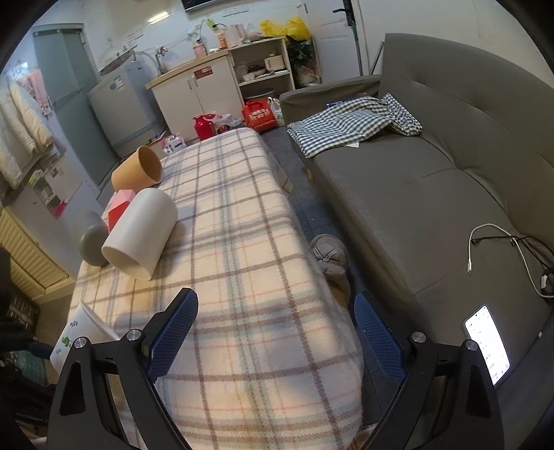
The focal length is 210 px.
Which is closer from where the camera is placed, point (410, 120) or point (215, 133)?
point (410, 120)

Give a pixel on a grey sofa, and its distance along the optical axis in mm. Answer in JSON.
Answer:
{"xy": [450, 194], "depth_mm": 457}

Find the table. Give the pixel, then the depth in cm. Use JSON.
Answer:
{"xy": [242, 263], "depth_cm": 21.3}

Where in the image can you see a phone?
[486, 342]

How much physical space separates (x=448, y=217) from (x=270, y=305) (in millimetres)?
510

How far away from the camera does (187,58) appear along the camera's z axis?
1.414m

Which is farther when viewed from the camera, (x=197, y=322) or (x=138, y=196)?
(x=138, y=196)

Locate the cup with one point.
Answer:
(82,334)

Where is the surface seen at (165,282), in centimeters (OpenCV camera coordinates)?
(-12.8, 5.8, 21.6)

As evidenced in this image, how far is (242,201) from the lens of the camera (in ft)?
0.904

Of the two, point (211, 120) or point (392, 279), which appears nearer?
point (392, 279)

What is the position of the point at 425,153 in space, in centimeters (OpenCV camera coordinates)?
(52.8, -28.1, 59.0)

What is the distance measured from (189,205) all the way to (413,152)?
0.723m

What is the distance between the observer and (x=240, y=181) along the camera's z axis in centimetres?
30.8

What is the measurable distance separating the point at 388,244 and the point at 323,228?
1.553ft

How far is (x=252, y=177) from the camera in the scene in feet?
1.003

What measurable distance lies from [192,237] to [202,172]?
156mm

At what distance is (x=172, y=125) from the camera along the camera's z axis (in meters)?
1.585

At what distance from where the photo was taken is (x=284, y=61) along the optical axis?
147.8 cm

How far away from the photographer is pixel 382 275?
429 millimetres

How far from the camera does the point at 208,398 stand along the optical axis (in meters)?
0.129
